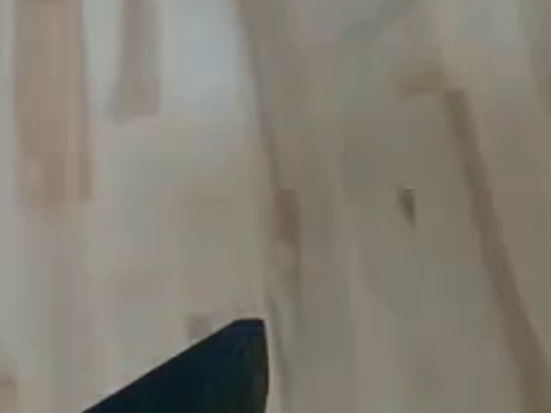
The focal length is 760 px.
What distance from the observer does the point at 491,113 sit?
1.430ft

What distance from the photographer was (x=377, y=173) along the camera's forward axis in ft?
1.42

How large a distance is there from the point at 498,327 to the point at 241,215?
0.508 ft

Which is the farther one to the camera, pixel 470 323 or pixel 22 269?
pixel 22 269

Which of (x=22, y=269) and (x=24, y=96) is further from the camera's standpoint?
(x=24, y=96)

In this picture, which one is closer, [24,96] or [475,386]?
[475,386]

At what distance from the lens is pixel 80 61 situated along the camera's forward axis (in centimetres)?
48.8

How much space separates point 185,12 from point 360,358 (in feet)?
0.80

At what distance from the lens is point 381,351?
0.39 m

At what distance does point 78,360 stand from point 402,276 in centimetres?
17.5

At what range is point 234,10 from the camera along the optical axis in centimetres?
48.9

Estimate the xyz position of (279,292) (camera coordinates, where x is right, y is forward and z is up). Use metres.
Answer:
(0.004, 0.412, -0.047)

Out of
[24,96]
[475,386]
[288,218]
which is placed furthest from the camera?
[24,96]

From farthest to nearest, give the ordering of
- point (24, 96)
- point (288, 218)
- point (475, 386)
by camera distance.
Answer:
point (24, 96) → point (288, 218) → point (475, 386)

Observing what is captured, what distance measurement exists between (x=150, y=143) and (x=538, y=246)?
0.755ft

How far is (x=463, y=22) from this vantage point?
46.3 centimetres

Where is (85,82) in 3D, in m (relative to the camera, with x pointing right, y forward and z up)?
(-0.110, 0.481, 0.074)

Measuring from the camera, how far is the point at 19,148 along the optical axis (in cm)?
46.9

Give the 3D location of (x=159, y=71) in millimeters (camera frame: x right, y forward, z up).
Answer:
(-66, 478, 81)

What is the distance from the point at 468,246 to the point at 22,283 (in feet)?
0.80

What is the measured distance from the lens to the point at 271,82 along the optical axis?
46.4 cm

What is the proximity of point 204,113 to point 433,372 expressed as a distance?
202mm

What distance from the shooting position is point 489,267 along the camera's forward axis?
400mm
